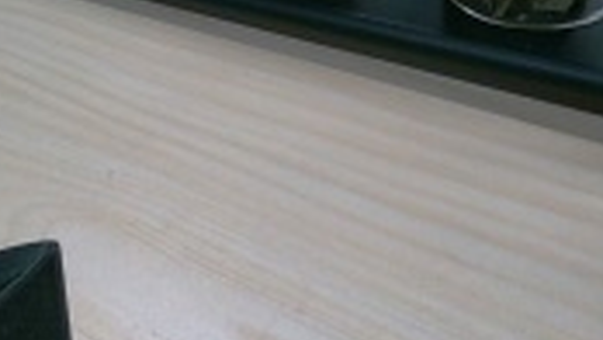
farther of the surface at <348, 189> and the surface at <195, 57>:
the surface at <195, 57>
the surface at <206, 81> depth:
25.0 centimeters
shallower of the surface at <209, 296> and the surface at <258, 81>:
the surface at <209, 296>
